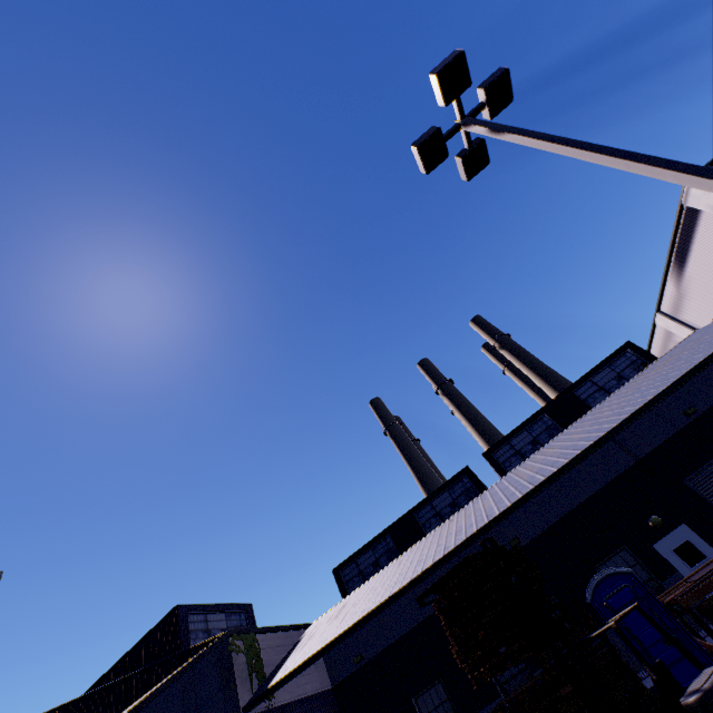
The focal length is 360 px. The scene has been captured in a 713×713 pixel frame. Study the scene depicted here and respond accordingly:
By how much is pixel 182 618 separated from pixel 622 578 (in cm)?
1780

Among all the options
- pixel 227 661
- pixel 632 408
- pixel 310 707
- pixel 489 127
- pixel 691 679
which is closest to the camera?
pixel 489 127

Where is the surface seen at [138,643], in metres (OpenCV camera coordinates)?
(-10.21, 13.45, 16.72)

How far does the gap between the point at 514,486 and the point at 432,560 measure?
14.5 feet

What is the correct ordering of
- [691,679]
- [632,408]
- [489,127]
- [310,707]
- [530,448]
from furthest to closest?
[530,448] → [310,707] → [632,408] → [691,679] → [489,127]

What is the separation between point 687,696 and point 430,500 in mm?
17209

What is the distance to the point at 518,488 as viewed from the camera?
13133mm

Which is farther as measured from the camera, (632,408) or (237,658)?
(237,658)

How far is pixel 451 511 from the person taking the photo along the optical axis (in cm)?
2114

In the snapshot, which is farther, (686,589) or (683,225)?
(683,225)

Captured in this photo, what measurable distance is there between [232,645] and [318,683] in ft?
17.8

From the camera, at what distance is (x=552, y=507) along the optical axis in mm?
16234

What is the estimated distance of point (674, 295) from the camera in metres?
17.2

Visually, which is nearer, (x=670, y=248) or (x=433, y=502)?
(x=670, y=248)

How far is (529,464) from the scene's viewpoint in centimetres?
1602

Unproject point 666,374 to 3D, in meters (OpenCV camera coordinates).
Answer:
(11.17, 0.66, 12.84)

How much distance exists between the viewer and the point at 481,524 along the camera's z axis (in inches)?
479

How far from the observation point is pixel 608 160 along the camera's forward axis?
5.27 m

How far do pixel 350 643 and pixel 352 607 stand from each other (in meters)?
4.36

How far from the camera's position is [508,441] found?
21.5m

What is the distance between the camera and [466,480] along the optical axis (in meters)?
21.6

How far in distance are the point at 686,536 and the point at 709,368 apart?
746cm

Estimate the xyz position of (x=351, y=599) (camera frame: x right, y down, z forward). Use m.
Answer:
(-0.24, 11.45, 16.77)
